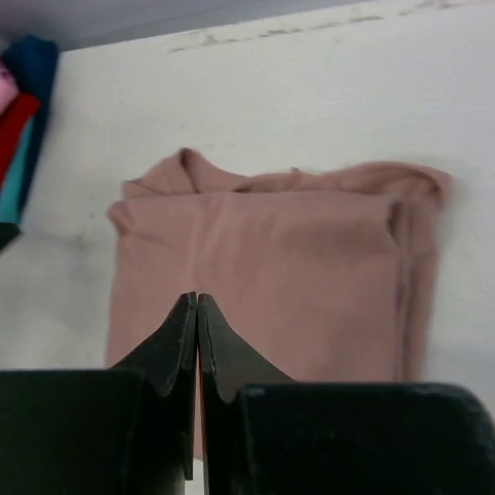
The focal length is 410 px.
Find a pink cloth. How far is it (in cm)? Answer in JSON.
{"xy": [315, 265], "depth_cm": 25.4}
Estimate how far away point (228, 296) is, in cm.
28.9
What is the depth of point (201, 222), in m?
0.30
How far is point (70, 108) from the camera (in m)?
0.51
